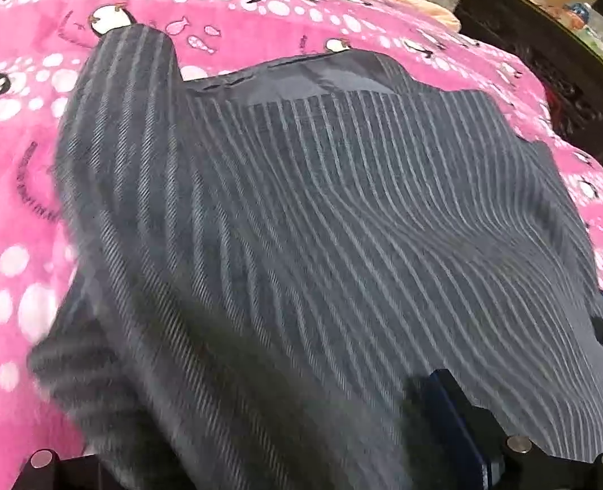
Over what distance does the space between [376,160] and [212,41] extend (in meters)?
0.160

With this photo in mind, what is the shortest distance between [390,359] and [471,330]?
0.040 metres

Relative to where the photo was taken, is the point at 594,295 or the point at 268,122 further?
the point at 594,295

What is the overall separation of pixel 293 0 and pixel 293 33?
0.044 meters

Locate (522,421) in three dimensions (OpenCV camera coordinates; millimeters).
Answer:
(86, 67, 102)

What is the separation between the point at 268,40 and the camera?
241 millimetres

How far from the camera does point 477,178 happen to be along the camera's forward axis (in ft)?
0.626

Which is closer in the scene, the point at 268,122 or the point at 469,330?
the point at 469,330

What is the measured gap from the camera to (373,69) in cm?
22.0

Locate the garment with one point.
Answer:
(318, 236)

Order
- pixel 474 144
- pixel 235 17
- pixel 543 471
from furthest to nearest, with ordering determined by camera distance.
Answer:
1. pixel 235 17
2. pixel 474 144
3. pixel 543 471

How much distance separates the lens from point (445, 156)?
187 millimetres

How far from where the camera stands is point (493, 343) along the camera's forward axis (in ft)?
0.402

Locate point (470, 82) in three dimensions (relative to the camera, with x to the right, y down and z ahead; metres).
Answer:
(0.192, -0.199, 0.345)

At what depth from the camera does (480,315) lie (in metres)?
0.128

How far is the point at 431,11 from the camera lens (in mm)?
653

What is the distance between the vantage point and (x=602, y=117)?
67.5cm

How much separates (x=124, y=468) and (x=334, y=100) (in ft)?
0.592
